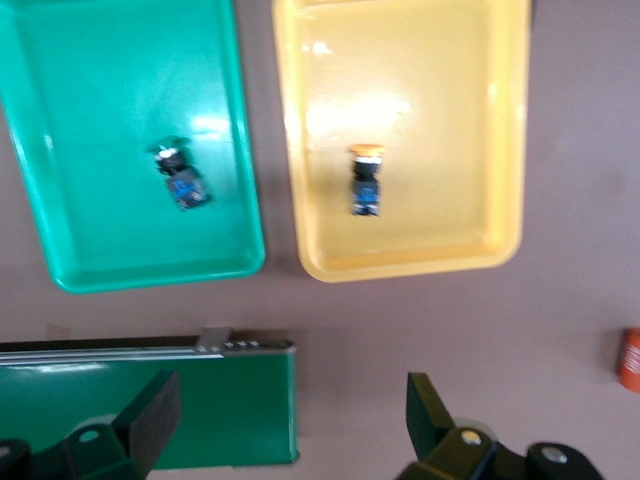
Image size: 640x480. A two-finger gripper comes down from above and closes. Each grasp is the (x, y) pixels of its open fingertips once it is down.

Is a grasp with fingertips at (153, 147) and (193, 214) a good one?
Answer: Yes

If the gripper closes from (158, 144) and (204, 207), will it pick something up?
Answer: Yes

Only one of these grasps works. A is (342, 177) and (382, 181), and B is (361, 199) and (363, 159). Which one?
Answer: A

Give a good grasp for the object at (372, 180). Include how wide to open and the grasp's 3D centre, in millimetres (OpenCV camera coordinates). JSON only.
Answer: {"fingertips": [[342, 177], [382, 179]], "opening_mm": 48, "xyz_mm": [47, -74, 455]}

